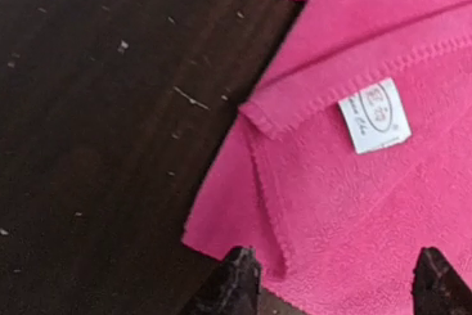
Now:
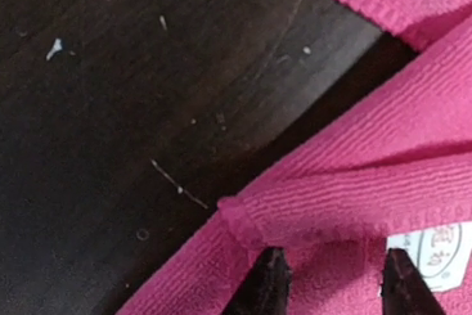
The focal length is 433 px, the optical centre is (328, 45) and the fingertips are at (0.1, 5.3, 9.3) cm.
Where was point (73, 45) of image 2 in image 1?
[131, 42]
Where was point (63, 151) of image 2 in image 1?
[131, 96]
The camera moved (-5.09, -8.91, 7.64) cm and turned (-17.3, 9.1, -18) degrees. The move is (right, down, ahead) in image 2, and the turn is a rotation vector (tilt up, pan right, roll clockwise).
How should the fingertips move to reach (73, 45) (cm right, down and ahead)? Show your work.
Same point in image 1: (131, 42)
Lens distortion: significant, but it mostly cancels in the depth
Corrected for the turn = (131, 42) rotated by (17.3, -9.1, 18) degrees = (57, -184)
Parallax in y = -184 − 45 = -229 px
Pixels from centre = -184 − 45 = -229 px
Depth = (focal length × move down − pixels from centre × move ahead) ÷ parallax = (433 × (-8.91) − (-229) × 7.64) ÷ (-229) = (-3858.03 − (-1749.56)) ÷ (-229) = -2108.47 ÷ (-229) = 9.2 cm
Right of the camera ≈ -6.1 cm
Down from the camera ≈ 0.0 cm
From the fingertips = (right, down, depth) − fingertips = (-6.1, 0.0, 9.2) − (0.1, 5.3, 9.3) = (-6.2, -5.3, -0.1) cm
Would closing now pinch that exact spot? no
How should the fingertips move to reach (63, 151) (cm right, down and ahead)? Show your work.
Same point in image 1: (131, 96)
Lens distortion: significant, but it mostly cancels in the depth
Corrected for the turn = (131, 96) rotated by (17.3, -9.1, 18) degrees = (47, -120)
Parallax in y = -120 − 151 = -271 px
Pixels from centre = -120 − 45 = -165 px
Depth = (focal length × move down − pixels from centre × move ahead) ÷ parallax = (433 × (-8.91) − (-165) × 7.64) ÷ (-271) = (-3858.03 − (-1260.6)) ÷ (-271) = -2597.43 ÷ (-271) = 9.6 cm
Right of the camera ≈ -6.9 cm
Down from the camera ≈ 2.7 cm
From the fingertips = (right, down, depth) − fingertips = (-6.9, 2.7, 9.6) − (0.1, 5.3, 9.3) = (-7.0, -2.6, 0.3) cm
Would closing now pinch that exact spot? no
